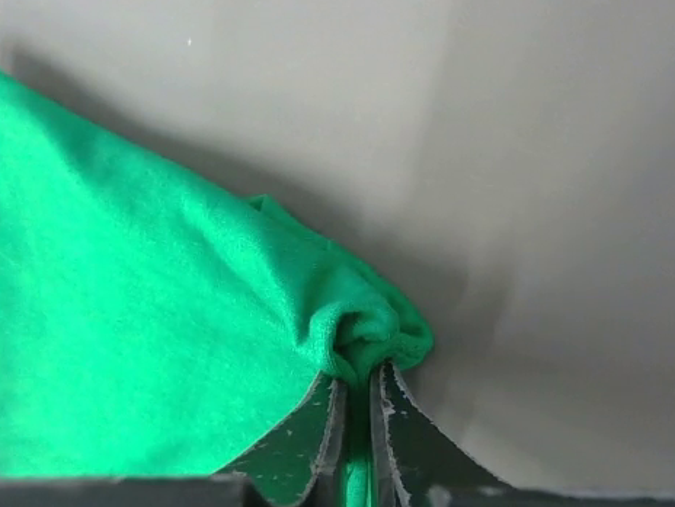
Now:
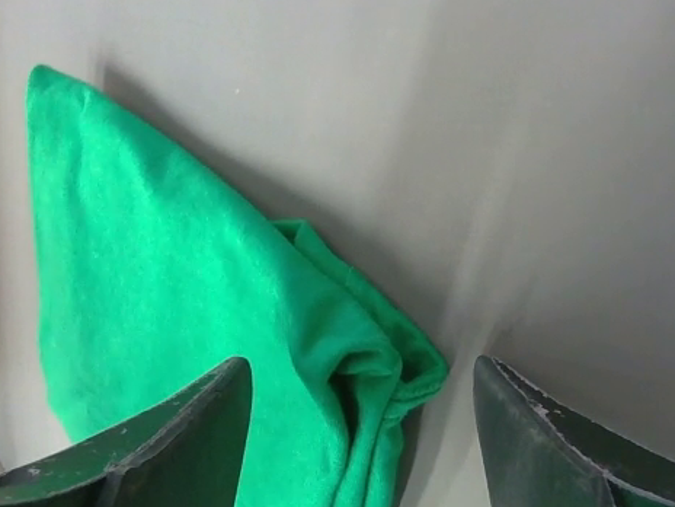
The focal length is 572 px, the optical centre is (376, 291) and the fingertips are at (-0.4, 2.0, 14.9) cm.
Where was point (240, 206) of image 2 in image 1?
[196, 180]
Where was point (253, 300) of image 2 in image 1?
[233, 282]
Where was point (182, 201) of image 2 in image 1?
[122, 184]
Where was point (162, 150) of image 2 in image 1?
[85, 132]
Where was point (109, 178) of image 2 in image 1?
[25, 170]
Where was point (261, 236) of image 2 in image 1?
[229, 207]
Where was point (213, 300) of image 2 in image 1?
[175, 292]
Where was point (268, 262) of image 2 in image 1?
[245, 234]
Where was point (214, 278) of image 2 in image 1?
[175, 266]
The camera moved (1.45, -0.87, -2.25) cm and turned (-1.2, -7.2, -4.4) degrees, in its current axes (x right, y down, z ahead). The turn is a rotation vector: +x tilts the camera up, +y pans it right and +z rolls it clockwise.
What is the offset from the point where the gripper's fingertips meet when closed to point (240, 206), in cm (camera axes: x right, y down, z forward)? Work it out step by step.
Match in image 1: (196, 180)
Lens distortion: small
With the camera's turn undone = (196, 180) rotated by (1.2, 7.2, 4.4) degrees = (281, 161)
Disparity in y = 161 - 206 = -45 px
Pixels from centre = 161 - 291 = -130 px
Depth = (focal length · move down - pixels from centre · move ahead) / disparity = (572 · (-0.87) - (-130) · (-2.25)) / (-45) = (-497.64 - 292.5) / (-45) = -790.14 / (-45) = 17.6 cm
Right of the camera = (x - centre x) · depth / focal length = (240 - 376) · 17.6 / 572 = -4.2 cm
Down from the camera = (y - centre y) · depth / focal length = (206 - 291) · 17.6 / 572 = -2.6 cm
Offset = (right, down, depth) - fingertips = (-4.2, -2.6, 17.6) - (-0.4, 2.0, 14.9) = (-3.8, -4.6, 2.7) cm
Between the fingers? no
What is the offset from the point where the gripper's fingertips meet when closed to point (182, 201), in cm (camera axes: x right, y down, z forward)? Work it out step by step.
Match in image 1: (122, 184)
Lens distortion: small
With the camera's turn undone = (122, 184) rotated by (1.2, 7.2, 4.4) degrees = (212, 161)
Disparity in y = 161 - 201 = -40 px
Pixels from centre = 161 - 291 = -130 px
Depth = (focal length · move down - pixels from centre · move ahead) / disparity = (572 · (-0.87) - (-130) · (-2.25)) / (-40) = (-497.64 - 292.5) / (-40) = -790.14 / (-40) = 19.8 cm
Right of the camera = (x - centre x) · depth / focal length = (182 - 376) · 19.8 / 572 = -6.7 cm
Down from the camera = (y - centre y) · depth / focal length = (201 - 291) · 19.8 / 572 = -3.1 cm
Offset = (right, down, depth) - fingertips = (-6.7, -3.1, 19.8) - (-0.4, 2.0, 14.9) = (-6.3, -5.1, 4.9) cm
Between the fingers? no
